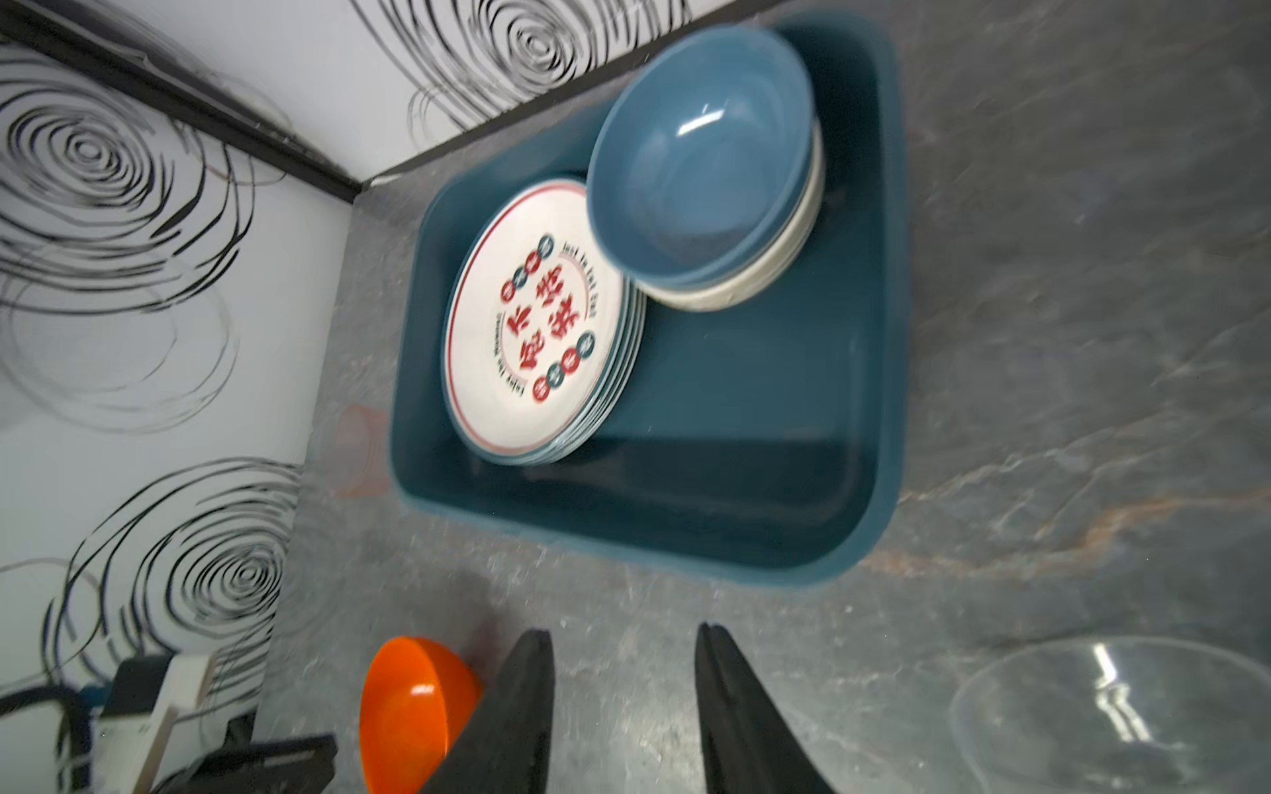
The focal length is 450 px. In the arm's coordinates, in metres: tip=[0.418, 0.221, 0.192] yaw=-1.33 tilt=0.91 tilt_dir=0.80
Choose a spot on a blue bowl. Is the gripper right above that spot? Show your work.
Blue bowl: pixel (704, 147)
Going straight down, the gripper lands at: (761, 588)
Error right in the image: about -0.013 m
Error up in the image: about 0.210 m
Image right, in the arm's axes = (cos(yaw), sin(yaw)) = (cos(-1.33), sin(-1.33)) = (0.238, -0.971)
Image up, in the arm's axes = (-sin(yaw), cos(yaw)) = (0.971, 0.238)
Move = error right * image right + error up * image up = -0.013 * (0.238, -0.971) + 0.210 * (0.971, 0.238) = (0.201, 0.063) m
Goal = tip + move = (0.418, 0.221) + (0.201, 0.063) = (0.619, 0.284) m
Distance to move = sqrt(0.201^2 + 0.063^2) = 0.211 m
Lined up (within 0.02 m)? 0.211 >= 0.02, so no
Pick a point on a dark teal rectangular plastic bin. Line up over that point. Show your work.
Dark teal rectangular plastic bin: pixel (735, 475)
Going straight down, the gripper lands at: (761, 588)
Error right in the image: about -0.031 m
Error up in the image: about 0.049 m
Image right, in the arm's axes = (cos(yaw), sin(yaw)) = (cos(-1.33), sin(-1.33)) = (0.238, -0.971)
Image up, in the arm's axes = (-sin(yaw), cos(yaw)) = (0.971, 0.238)
Move = error right * image right + error up * image up = -0.031 * (0.238, -0.971) + 0.049 * (0.971, 0.238) = (0.040, 0.042) m
Goal = tip + move = (0.418, 0.221) + (0.040, 0.042) = (0.458, 0.263) m
Distance to move = sqrt(0.040^2 + 0.042^2) = 0.058 m
Lined up to begin with (within 0.02 m)? 0.058 >= 0.02, so no
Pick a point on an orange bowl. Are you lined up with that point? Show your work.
Orange bowl: pixel (421, 693)
Going straight down, the gripper lands at: (761, 588)
Error right in the image: about -0.301 m
Error up in the image: about -0.099 m
Image right, in the arm's axes = (cos(yaw), sin(yaw)) = (cos(-1.33), sin(-1.33)) = (0.238, -0.971)
Image up, in the arm's axes = (-sin(yaw), cos(yaw)) = (0.971, 0.238)
Move = error right * image right + error up * image up = -0.301 * (0.238, -0.971) + (-0.099) * (0.971, 0.238) = (-0.168, 0.269) m
Goal = tip + move = (0.418, 0.221) + (-0.168, 0.269) = (0.250, 0.490) m
Distance to move = sqrt((-0.168)^2 + 0.269^2) = 0.317 m
Lined up (within 0.02 m)? 0.317 >= 0.02, so no
